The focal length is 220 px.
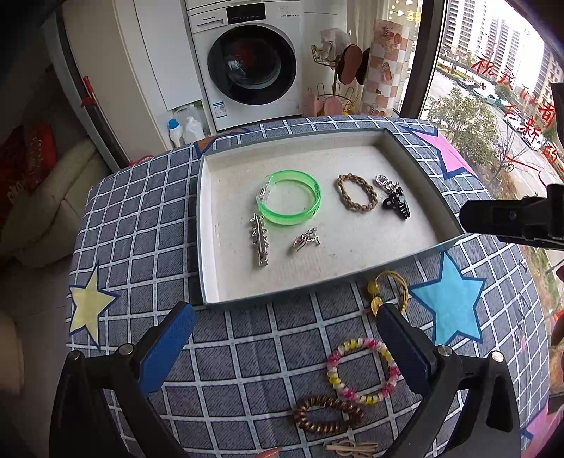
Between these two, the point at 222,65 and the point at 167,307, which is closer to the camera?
the point at 167,307

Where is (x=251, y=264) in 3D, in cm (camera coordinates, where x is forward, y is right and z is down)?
(22.3, -3.4, 2.4)

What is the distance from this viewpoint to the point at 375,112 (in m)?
0.870

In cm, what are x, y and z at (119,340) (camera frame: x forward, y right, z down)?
(18.2, -19.5, 11.8)

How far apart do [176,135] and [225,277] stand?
1177 millimetres

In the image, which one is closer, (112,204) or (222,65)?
(112,204)

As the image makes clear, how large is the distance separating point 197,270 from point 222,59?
1.170m

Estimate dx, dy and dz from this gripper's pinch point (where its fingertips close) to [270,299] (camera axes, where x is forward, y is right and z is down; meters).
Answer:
(0.057, -0.012, 0.017)

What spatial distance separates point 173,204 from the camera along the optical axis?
275mm

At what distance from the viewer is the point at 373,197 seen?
250mm

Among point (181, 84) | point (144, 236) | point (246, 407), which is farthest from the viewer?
point (181, 84)

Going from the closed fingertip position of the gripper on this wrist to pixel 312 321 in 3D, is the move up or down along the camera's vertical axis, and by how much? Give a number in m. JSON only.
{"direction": "down", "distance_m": 0.041}

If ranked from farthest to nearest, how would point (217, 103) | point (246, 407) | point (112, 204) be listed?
point (217, 103) > point (112, 204) > point (246, 407)

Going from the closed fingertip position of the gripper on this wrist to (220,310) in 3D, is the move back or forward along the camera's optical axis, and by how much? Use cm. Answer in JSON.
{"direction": "forward", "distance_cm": 6.4}

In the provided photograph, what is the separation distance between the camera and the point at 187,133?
103.6 centimetres

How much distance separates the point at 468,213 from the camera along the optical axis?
0.092 metres

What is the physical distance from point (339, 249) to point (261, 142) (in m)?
0.180

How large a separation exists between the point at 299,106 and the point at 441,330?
57.35 inches

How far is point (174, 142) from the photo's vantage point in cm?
105.9

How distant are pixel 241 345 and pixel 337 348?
9.0 centimetres

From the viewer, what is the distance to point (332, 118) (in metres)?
0.354

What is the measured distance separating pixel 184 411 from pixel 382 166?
1.300ft

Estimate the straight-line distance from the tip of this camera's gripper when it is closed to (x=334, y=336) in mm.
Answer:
90

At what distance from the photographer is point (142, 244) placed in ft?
0.805

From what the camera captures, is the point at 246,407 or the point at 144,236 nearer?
the point at 246,407

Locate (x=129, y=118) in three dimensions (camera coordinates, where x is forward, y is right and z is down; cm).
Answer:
(70.2, -72.4, -57.0)

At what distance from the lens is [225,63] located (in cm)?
83.6
